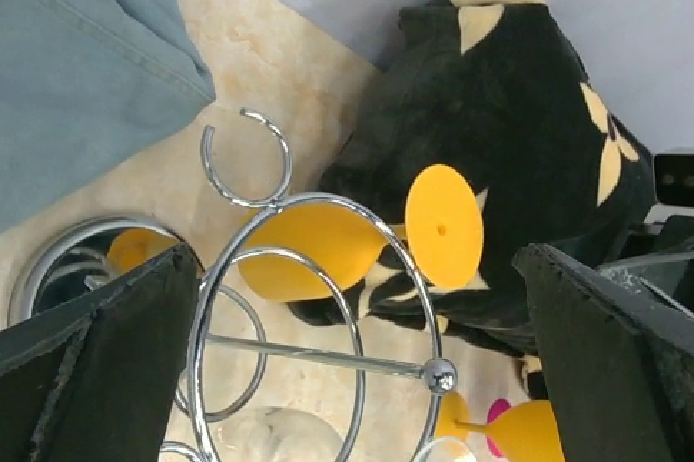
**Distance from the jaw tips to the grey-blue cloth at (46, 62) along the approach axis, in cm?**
22.8

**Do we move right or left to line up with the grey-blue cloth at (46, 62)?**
left

